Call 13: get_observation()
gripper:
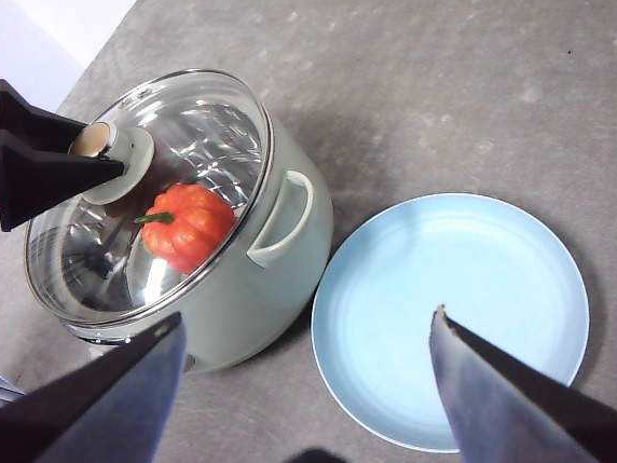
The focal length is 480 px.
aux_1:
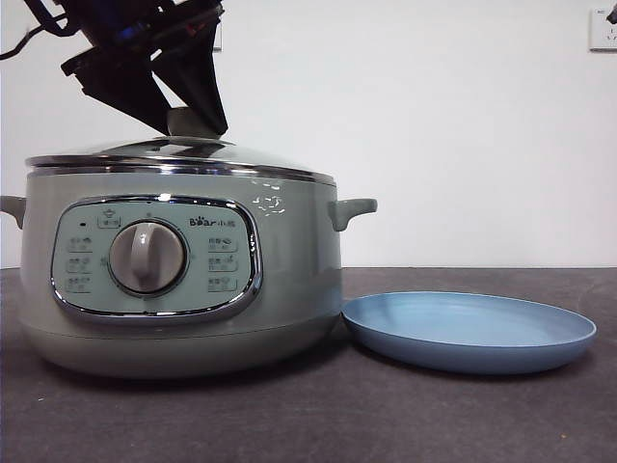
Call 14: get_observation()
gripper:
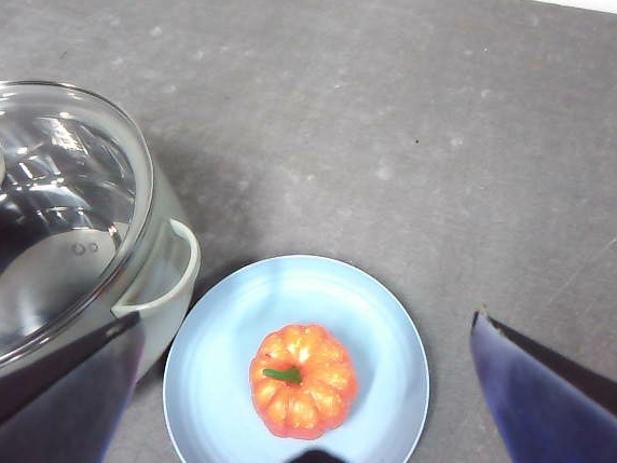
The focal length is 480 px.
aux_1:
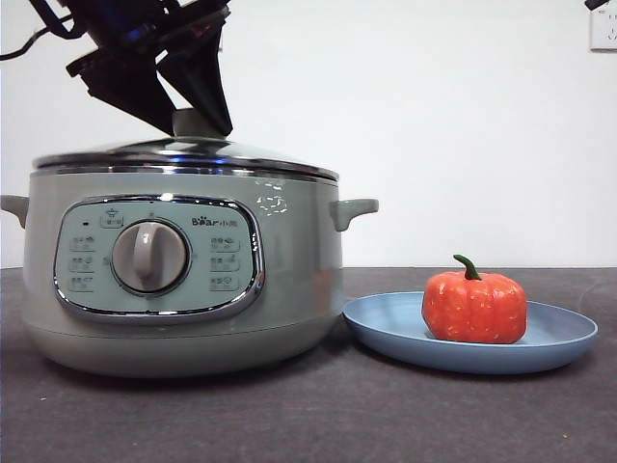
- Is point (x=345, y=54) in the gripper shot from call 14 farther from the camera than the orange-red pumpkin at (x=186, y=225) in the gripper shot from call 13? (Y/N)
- Y
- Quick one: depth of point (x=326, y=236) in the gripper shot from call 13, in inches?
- 16.4 in
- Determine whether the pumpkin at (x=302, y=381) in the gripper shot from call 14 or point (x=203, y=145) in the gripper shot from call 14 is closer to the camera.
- The pumpkin at (x=302, y=381) in the gripper shot from call 14
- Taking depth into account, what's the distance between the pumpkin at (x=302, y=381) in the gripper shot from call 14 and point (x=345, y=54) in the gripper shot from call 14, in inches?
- 16.4 in
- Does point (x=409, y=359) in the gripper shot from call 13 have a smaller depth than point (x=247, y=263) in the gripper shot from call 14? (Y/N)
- Y
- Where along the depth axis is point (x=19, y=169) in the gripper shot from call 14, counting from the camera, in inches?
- 16.1 in
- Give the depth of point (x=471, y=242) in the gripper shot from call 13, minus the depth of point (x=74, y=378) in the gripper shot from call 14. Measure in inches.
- 11.8 in
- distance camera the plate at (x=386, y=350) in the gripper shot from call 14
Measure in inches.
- 15.6 in
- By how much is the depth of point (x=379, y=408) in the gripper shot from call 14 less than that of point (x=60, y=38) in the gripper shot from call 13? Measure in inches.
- 42.8 in
